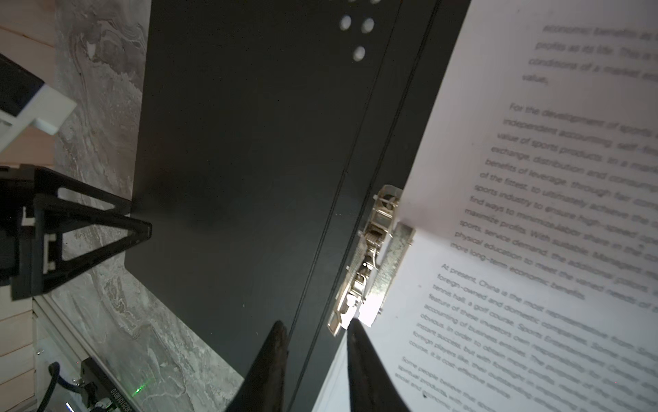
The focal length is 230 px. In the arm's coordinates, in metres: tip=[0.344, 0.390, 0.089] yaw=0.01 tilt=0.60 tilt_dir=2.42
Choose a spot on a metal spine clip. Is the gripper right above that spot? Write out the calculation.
Metal spine clip: pixel (374, 256)
Spot straight below the gripper: (356, 273)
Offset right in the picture ~ 0.011 m
Offset up in the picture ~ 0.013 m
Picture right, in the arm's axes = (cos(yaw), sin(yaw)) = (cos(0.01), sin(0.01)) = (1.000, 0.010)
Picture up, in the arm's axes = (-sin(yaw), cos(yaw)) = (-0.010, 1.000)
Move = offset right * picture right + offset up * picture up = 0.011 * (1.000, 0.010) + 0.013 * (-0.010, 1.000) = (0.011, 0.013) m
New position = tip + move = (0.344, 0.390) + (0.011, 0.013) = (0.355, 0.403) m
Distance to move = sqrt(0.011**2 + 0.013**2) = 0.017 m
Lined up (within 0.02 m)? 0.017 < 0.02, so yes
